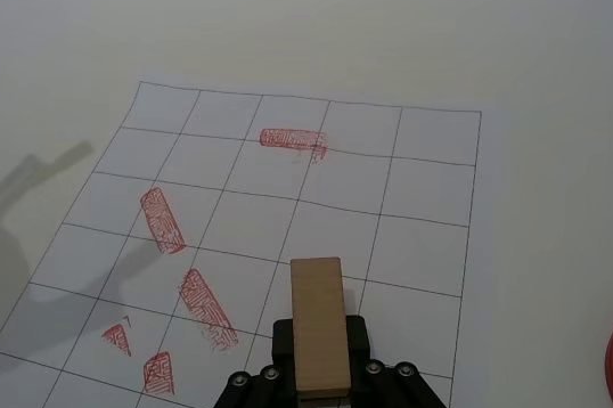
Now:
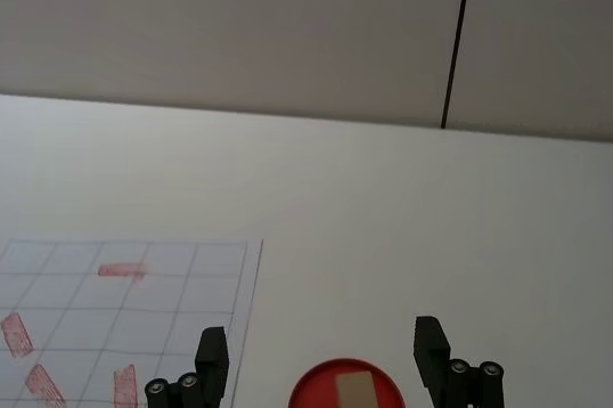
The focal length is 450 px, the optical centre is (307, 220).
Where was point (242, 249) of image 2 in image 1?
[472, 123]
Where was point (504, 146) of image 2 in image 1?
out of view
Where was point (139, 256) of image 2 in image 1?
[316, 121]
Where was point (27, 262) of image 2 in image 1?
[166, 115]
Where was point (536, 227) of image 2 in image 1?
out of view
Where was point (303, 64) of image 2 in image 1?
out of view
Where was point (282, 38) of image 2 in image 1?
out of view
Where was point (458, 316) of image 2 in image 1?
out of view
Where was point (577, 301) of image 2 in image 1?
out of view
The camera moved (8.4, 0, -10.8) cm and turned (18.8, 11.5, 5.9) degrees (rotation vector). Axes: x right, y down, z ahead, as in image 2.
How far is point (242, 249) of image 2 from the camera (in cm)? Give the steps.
In image 1: (472, 123)
Lens distortion: small
Without the rotation = (472, 123) rotated by (-18.8, -11.5, -5.9) degrees = (370, 263)
Disparity in x = 370 - 242 = 128 px
Pixels from centre = 370 - 307 = 63 px
Depth = (focal length * move right - pixels from centre * move ahead) / disparity = (450 * 8.4 - 63 * (-10.8)) / 128 = (3780 - (-680.4)) / 128 = 4460.4 / 128 = 34.8 cm
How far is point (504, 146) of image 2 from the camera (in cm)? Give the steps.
In image 1: out of view, so can't triangulate
Depth by eye: about 43.1 cm
